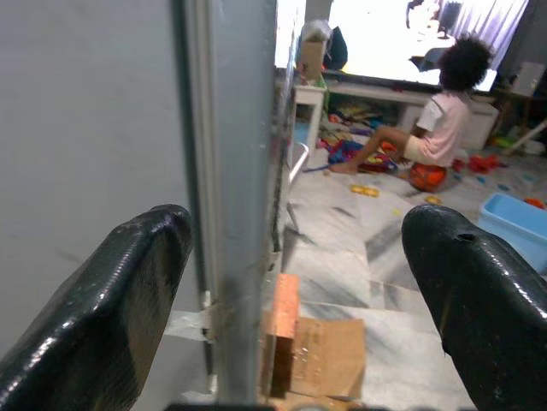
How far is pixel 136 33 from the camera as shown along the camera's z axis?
142mm

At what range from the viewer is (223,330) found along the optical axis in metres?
0.26

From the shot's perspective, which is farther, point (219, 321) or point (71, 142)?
point (219, 321)

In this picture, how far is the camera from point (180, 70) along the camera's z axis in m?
0.15

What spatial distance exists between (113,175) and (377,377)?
0.95m

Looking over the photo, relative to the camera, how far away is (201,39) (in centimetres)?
14.2

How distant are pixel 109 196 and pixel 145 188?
0.02 meters

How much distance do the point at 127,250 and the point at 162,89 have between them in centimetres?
10.7

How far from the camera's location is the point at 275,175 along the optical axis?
0.717 feet

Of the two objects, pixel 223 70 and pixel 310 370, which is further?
pixel 310 370

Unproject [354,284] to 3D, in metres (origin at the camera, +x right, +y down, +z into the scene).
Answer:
(0.268, 0.273, 1.191)

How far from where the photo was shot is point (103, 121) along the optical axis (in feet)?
0.54

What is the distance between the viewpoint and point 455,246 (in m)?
0.08

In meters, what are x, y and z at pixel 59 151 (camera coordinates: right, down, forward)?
(-0.113, -0.028, 0.179)

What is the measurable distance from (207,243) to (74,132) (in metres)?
0.09

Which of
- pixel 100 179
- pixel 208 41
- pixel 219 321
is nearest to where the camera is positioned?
pixel 208 41

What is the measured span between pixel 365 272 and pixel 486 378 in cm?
122.8

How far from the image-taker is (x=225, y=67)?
149 millimetres

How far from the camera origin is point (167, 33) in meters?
0.14

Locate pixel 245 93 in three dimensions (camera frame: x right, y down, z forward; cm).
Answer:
(-1.4, -5.0, 15.7)

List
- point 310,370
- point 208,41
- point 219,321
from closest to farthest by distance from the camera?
point 208,41
point 219,321
point 310,370

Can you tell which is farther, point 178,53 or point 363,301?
point 363,301

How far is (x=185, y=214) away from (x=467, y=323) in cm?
7.4
